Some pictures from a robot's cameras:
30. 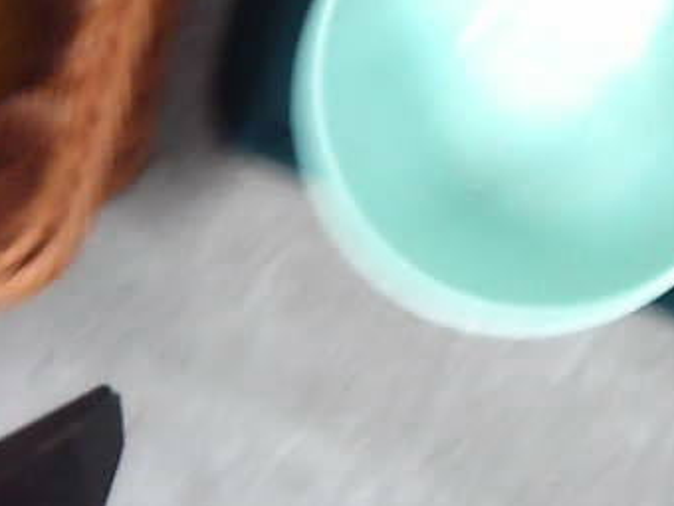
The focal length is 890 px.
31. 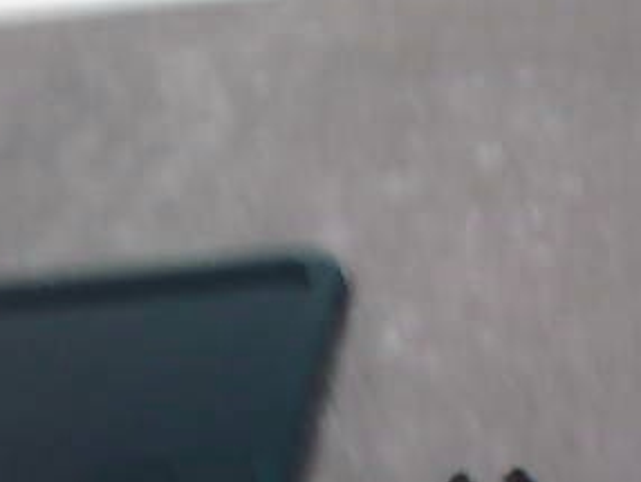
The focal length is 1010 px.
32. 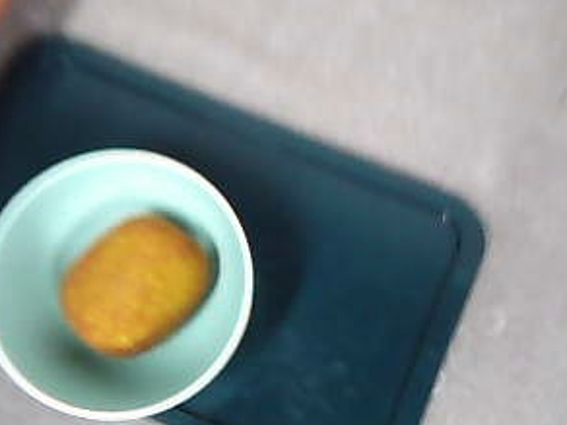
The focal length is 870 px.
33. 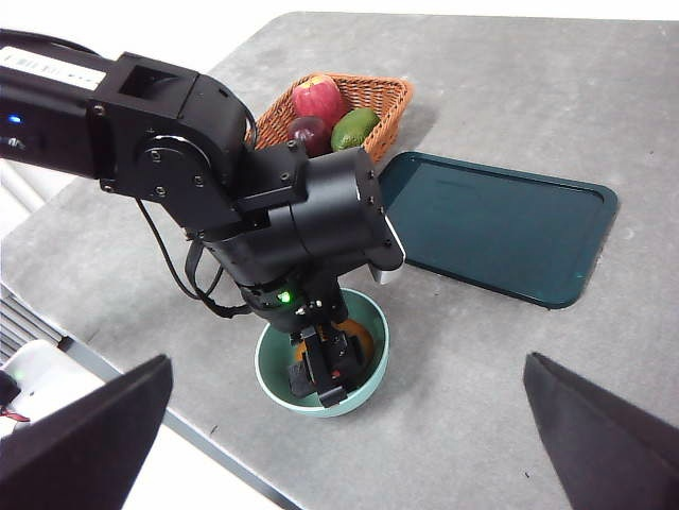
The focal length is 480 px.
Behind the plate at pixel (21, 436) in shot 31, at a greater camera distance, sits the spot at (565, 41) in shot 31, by 21.0cm.
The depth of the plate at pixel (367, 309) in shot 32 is 43.9cm.
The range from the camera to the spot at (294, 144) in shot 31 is 51.5cm.
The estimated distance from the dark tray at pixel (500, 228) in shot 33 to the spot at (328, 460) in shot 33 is 28.9cm.
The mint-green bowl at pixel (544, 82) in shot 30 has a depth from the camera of 26.5cm.
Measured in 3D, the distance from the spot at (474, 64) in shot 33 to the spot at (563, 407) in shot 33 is 72.5cm.
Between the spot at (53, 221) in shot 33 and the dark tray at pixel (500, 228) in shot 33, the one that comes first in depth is the dark tray at pixel (500, 228) in shot 33.
